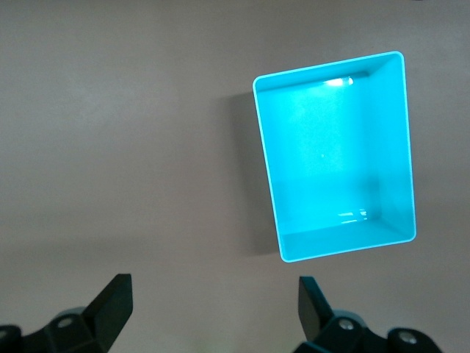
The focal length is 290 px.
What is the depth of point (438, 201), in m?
0.588
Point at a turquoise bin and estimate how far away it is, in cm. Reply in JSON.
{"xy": [333, 119], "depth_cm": 55.8}
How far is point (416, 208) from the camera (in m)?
0.591
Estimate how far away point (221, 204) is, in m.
0.589
